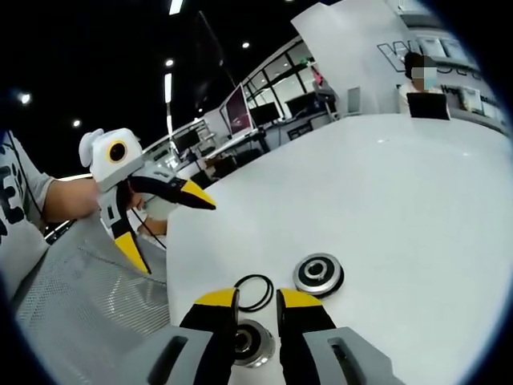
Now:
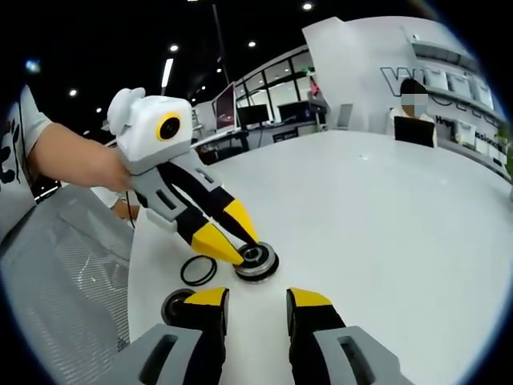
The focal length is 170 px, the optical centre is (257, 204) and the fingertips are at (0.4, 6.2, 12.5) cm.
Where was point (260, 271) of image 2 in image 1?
[327, 289]
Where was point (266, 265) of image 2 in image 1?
[333, 280]
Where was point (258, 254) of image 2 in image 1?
[323, 269]
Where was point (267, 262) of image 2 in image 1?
[333, 277]
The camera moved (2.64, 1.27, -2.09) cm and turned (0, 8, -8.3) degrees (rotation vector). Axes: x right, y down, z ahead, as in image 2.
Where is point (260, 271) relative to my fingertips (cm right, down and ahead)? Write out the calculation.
Match in image 1: (327, 289)
Lens distortion: too large to triangulate
Depth ≈ 14.0 cm
Right of the camera ≈ 0.2 cm
Down from the camera ≈ 5.9 cm
Offset = (right, down, depth) - fingertips = (0.2, 5.9, 14.0) - (0.4, 6.2, 12.5) = (-0.2, -0.3, 1.5) cm
Between the fingers? maybe
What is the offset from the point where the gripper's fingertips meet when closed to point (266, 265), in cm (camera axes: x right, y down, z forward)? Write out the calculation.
Match in image 1: (333, 280)
Lens distortion: too large to triangulate
Depth ≈ 14.3 cm
Right of the camera ≈ 0.8 cm
Down from the camera ≈ 5.3 cm
Offset = (right, down, depth) - fingertips = (0.8, 5.3, 14.3) - (0.4, 6.2, 12.5) = (0.4, -0.9, 1.8) cm
Between the fingers? no
